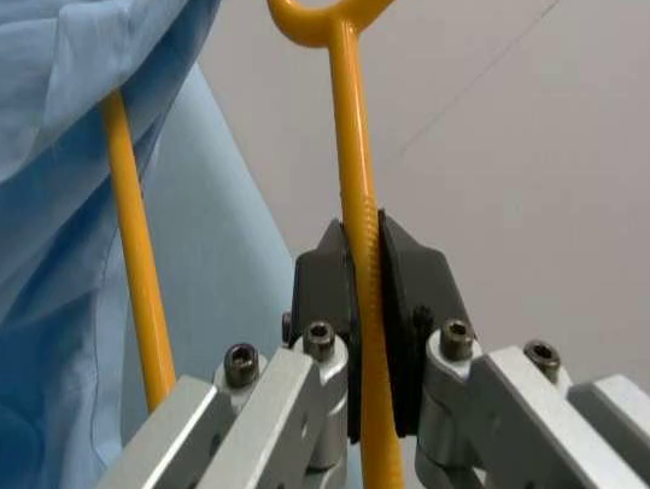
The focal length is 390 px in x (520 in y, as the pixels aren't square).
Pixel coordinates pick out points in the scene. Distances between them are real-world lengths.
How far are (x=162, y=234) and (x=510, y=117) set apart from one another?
55.7 centimetres

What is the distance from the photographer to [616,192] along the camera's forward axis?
548 mm

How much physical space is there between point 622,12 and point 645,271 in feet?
0.980

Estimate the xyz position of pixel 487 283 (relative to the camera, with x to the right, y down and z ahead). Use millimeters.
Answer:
(236, 42, 564)

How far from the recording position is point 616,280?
0.526 meters

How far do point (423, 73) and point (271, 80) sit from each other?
0.908 ft

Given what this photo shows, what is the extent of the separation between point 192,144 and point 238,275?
19.7cm

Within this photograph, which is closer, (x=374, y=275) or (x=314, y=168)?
(x=374, y=275)

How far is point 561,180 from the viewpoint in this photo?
567mm

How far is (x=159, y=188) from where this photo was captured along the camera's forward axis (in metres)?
0.621

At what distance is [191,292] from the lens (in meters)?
0.573

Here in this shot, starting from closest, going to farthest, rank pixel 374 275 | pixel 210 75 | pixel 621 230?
pixel 374 275 → pixel 621 230 → pixel 210 75

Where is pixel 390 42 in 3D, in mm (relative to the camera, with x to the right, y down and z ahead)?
(113, -261, 677)

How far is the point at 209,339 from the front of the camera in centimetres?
55.0

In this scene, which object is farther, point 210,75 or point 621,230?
point 210,75

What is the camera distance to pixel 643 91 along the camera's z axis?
1.865ft

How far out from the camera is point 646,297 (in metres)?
0.514
